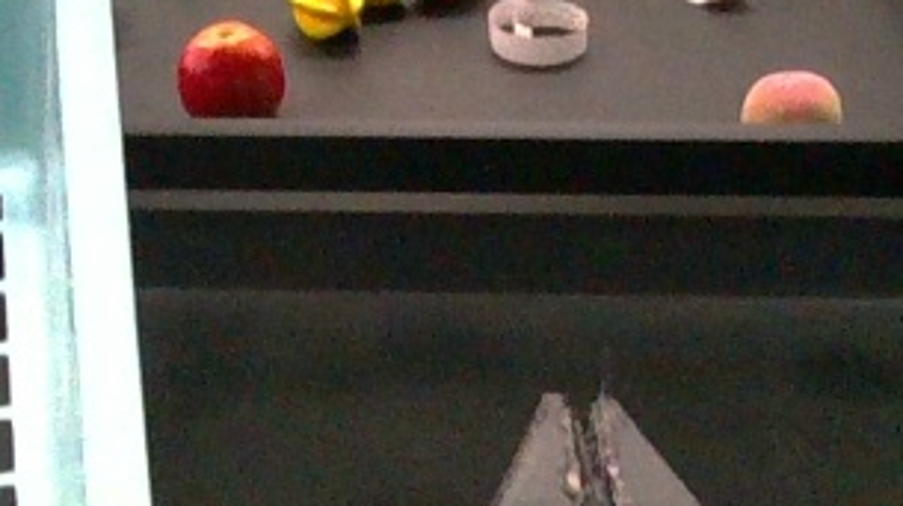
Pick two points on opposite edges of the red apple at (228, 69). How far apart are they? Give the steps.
Actual size ≈ 8.8 cm
Edge pixels: (179, 69), (282, 69)
Size in the image = 282 - 179 = 103 px
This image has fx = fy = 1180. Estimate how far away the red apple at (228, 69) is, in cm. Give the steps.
Distance = focal length · actual size / size in the image = 1180 · 8.8 / 103 = 100.8 cm
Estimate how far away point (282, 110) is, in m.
1.06
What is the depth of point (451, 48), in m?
1.15
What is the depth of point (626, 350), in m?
0.78
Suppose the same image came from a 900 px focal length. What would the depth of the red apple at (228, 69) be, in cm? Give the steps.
Distance = focal length · actual size / size in the image = 900 · 8.8 / 103 = 76.9 cm
